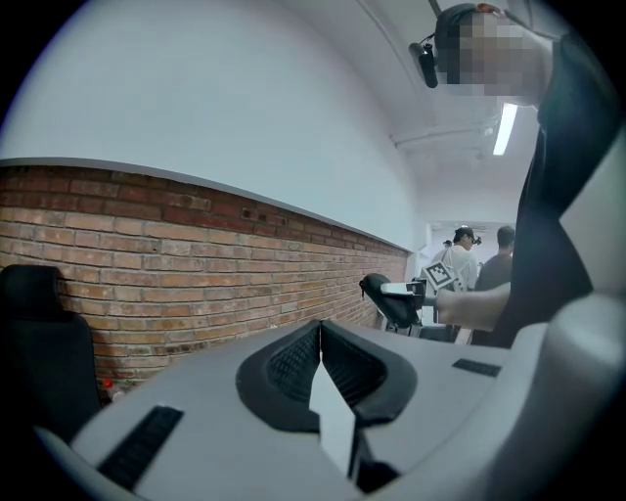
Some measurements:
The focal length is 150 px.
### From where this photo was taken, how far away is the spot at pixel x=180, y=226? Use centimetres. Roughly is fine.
43

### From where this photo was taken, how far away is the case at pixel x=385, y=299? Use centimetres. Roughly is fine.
33

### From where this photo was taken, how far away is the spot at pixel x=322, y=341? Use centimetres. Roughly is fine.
10

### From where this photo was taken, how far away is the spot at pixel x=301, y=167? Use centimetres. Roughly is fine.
63

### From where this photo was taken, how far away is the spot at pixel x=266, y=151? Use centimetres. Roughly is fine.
50

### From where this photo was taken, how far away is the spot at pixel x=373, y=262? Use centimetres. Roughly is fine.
158

